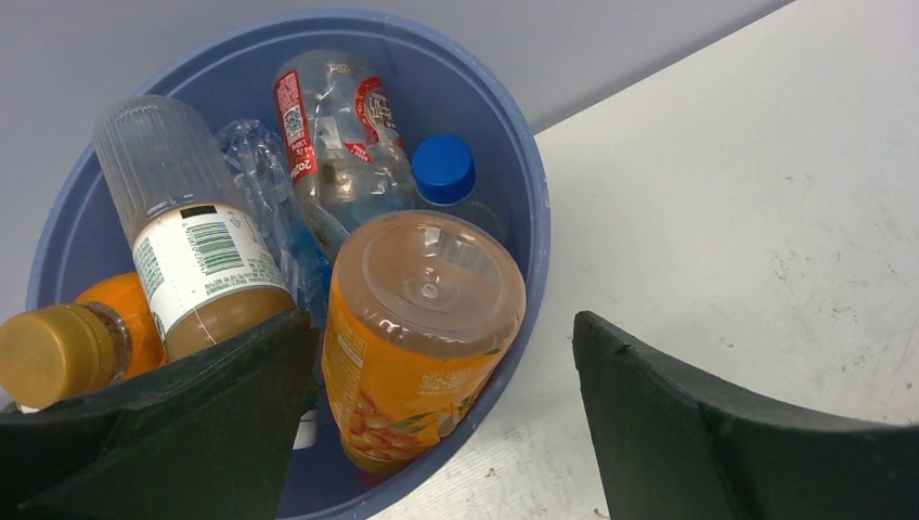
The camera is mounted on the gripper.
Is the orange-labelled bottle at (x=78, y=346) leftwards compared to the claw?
Yes.
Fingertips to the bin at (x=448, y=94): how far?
134 millimetres.
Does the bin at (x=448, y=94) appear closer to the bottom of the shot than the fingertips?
No.
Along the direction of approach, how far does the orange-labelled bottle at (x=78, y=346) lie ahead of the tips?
9 millimetres.
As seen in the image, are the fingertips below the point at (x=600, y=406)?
No.
